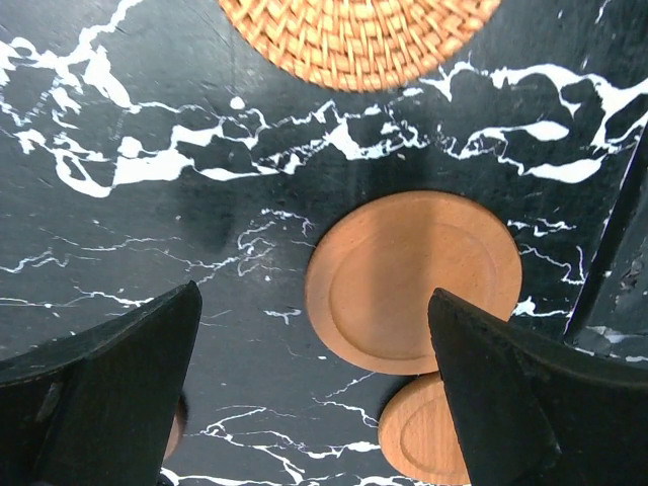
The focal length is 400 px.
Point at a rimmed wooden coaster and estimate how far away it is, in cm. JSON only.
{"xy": [406, 245], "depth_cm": 15.7}
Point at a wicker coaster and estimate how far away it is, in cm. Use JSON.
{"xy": [338, 45], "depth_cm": 12.5}
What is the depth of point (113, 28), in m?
0.13
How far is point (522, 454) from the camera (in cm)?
7.9
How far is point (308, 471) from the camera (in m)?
0.23
